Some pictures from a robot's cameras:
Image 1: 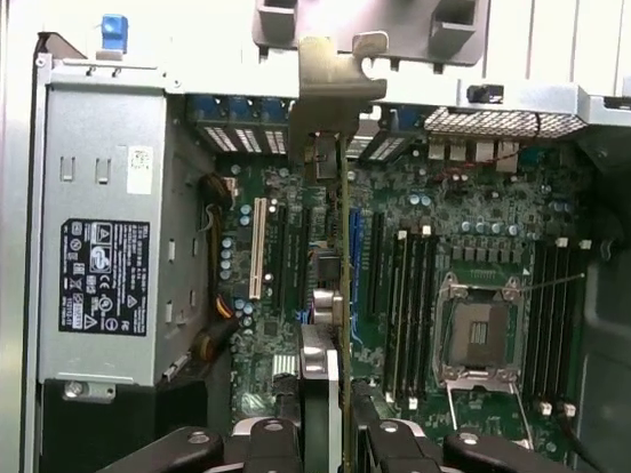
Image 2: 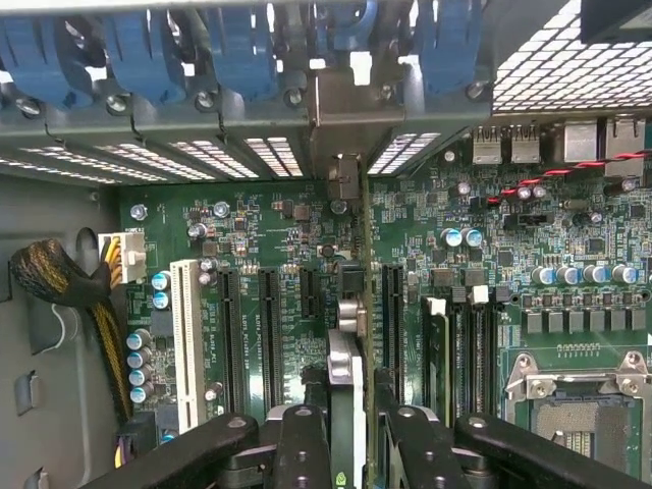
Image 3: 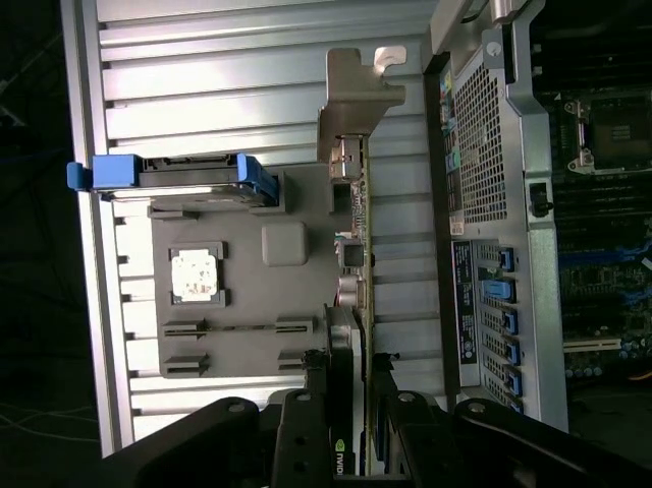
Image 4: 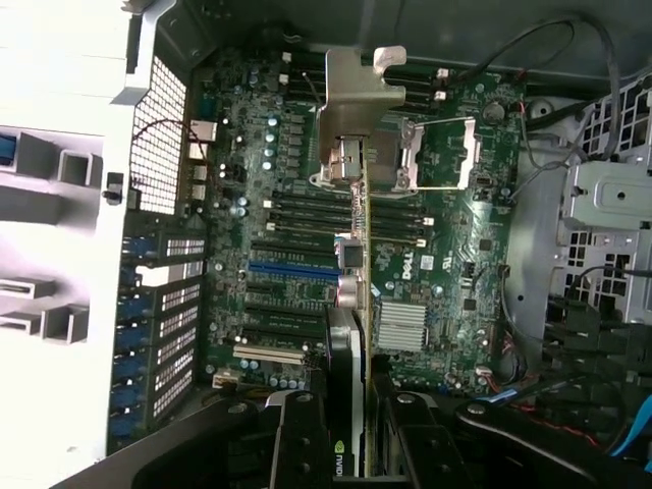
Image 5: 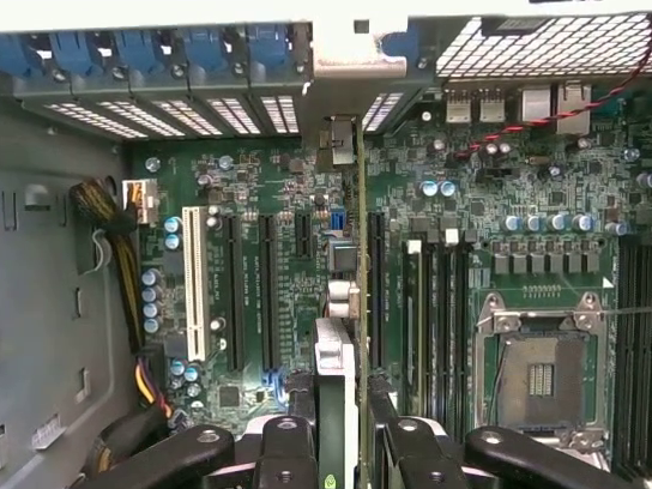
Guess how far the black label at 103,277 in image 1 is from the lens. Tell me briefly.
I'd estimate 24.5 cm.
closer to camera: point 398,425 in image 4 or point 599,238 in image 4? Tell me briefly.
Point 398,425 in image 4, it seems.
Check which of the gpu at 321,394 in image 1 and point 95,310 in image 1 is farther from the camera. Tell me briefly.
Probably point 95,310 in image 1.
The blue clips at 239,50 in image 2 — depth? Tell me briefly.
7.5 cm from the camera.
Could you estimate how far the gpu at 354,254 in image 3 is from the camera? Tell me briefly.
Looks like 15.4 cm.
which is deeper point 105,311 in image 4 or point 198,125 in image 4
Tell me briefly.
Point 198,125 in image 4 is the farther one.
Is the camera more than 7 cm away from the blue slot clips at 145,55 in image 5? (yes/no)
Yes
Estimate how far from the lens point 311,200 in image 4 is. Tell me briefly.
38.3 cm from the camera.
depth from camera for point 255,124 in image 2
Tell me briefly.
That's 9.3 cm.
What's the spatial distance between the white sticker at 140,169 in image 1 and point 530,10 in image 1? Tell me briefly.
Approximately 38.4 cm.
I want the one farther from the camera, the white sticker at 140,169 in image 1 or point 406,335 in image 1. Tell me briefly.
Point 406,335 in image 1 is further away.
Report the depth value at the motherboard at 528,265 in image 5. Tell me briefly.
I'd estimate 27.1 cm.
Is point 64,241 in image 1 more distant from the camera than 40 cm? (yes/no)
No
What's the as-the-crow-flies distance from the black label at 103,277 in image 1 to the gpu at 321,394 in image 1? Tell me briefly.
Roughly 16.9 cm.
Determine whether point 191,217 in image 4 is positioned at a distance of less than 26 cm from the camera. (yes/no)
No
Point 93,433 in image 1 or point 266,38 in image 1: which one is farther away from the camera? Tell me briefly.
point 266,38 in image 1
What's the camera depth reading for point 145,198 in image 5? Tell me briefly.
The camera is 24.6 cm from point 145,198 in image 5.
